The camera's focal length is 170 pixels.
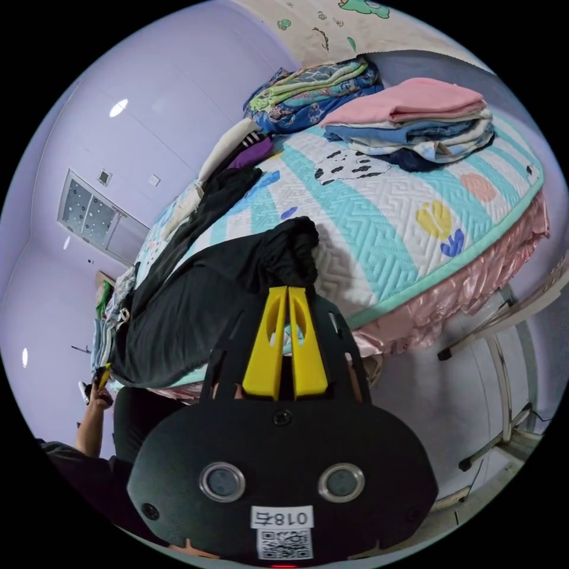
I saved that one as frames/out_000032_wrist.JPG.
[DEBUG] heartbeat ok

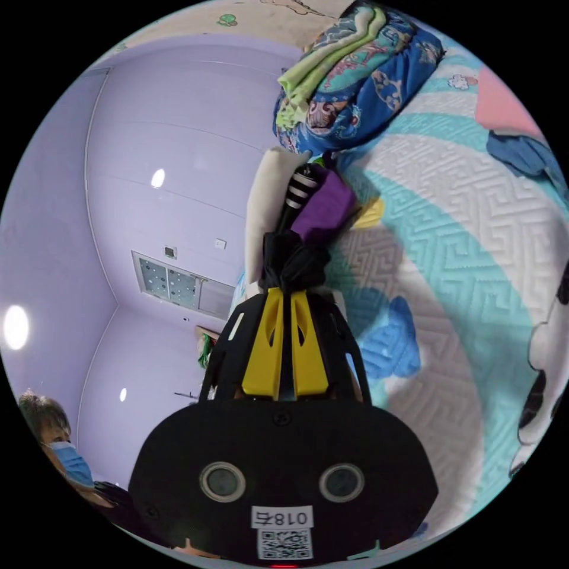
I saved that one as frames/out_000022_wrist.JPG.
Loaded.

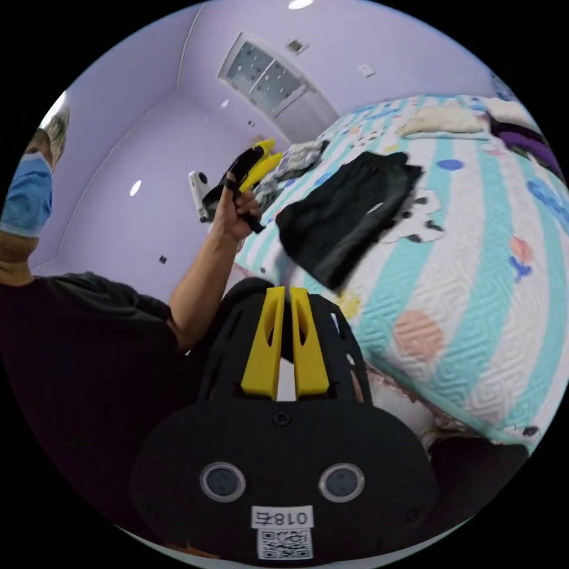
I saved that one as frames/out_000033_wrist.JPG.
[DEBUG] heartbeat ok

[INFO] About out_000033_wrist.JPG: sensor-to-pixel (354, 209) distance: 0.308 metres
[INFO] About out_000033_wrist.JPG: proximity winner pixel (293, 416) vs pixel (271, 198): Pixel (293, 416)
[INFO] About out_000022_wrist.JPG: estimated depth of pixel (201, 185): 1.052 metres
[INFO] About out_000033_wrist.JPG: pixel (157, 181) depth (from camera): 1.674 metres
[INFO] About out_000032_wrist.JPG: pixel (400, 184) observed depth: 0.179 metres
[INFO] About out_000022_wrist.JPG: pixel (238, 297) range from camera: 1.401 metres
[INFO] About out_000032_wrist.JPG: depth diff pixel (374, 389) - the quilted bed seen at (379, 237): 0.364 metres
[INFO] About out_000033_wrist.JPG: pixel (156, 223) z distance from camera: 1.896 metres
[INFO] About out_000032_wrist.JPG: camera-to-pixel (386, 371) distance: 0.549 metres
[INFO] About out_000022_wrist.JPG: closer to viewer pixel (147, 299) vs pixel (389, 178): Pixel (389, 178)
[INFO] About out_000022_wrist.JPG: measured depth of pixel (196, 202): 1.147 metres
